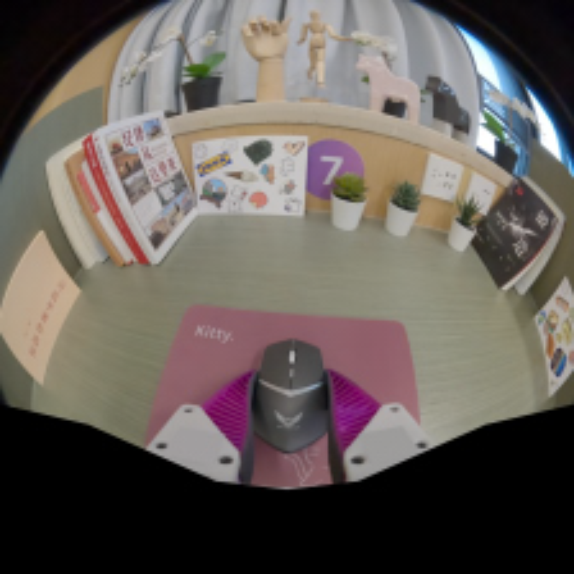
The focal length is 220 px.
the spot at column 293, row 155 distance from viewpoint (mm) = 335
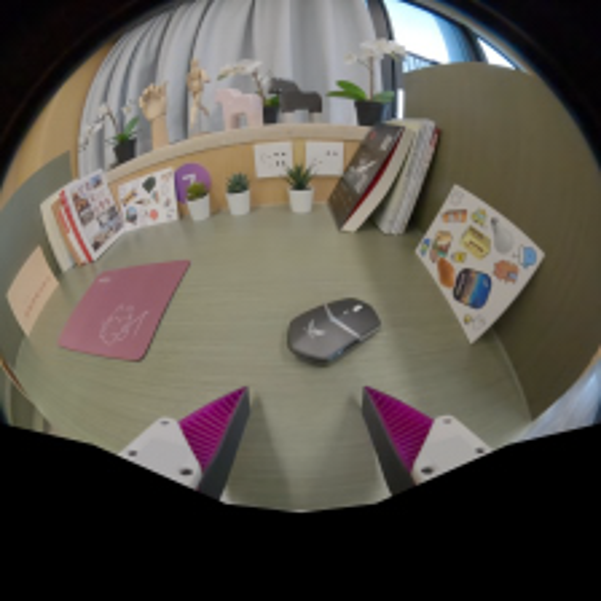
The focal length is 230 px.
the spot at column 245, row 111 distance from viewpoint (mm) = 442
